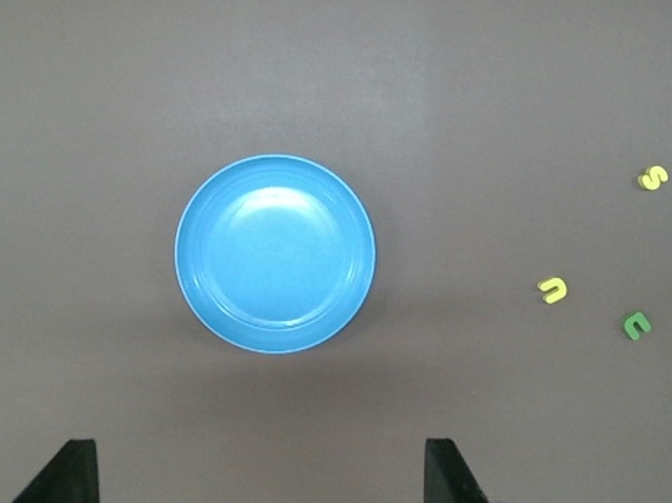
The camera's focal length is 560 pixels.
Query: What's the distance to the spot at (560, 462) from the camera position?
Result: Approximately 24.0 inches
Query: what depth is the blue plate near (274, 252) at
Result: Approximately 22.2 inches
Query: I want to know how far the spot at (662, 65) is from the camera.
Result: Approximately 22.4 inches
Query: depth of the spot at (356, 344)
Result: Approximately 23.0 inches
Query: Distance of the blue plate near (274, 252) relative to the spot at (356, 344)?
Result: Approximately 5.1 inches
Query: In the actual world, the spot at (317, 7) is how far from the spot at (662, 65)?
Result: Approximately 13.7 inches
